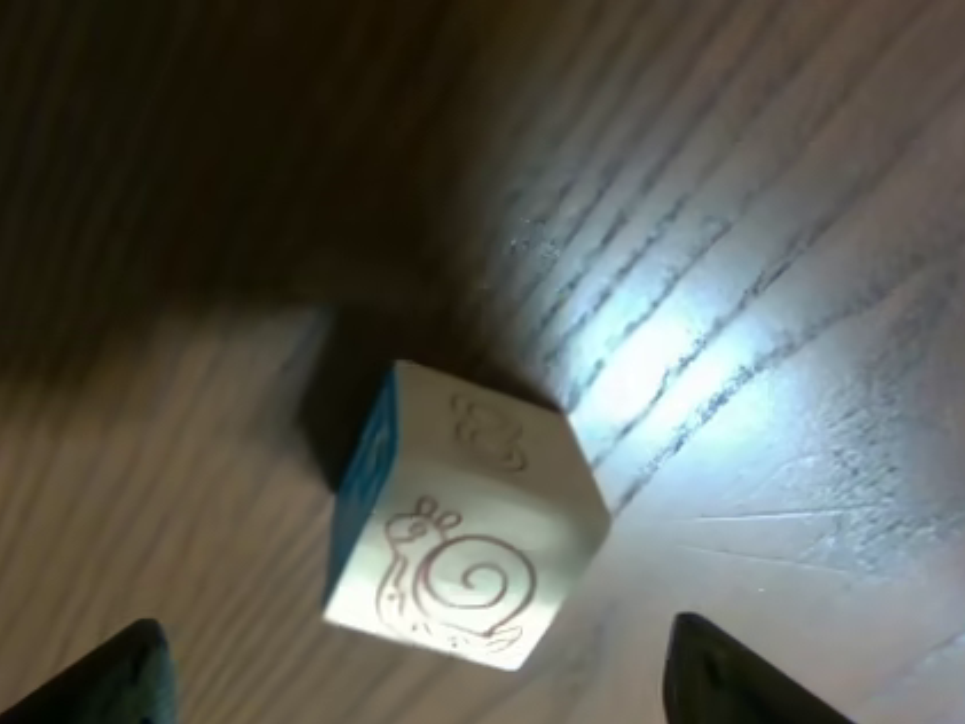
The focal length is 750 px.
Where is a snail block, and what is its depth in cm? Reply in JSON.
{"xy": [471, 523], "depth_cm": 9.4}
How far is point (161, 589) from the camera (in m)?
0.138
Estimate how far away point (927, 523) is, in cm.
13.2
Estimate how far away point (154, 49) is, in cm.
9.5
